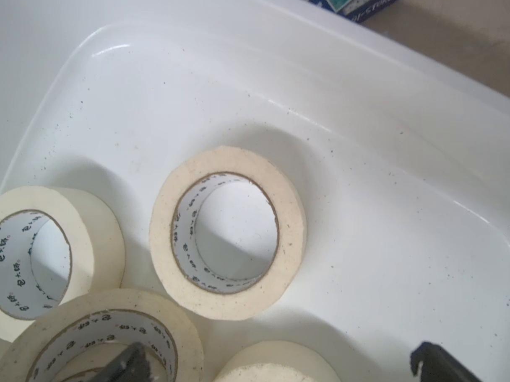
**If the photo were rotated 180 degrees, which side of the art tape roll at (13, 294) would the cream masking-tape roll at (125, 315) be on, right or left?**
Left.

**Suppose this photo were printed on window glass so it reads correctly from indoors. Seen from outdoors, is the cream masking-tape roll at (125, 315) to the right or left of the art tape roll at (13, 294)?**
Left.

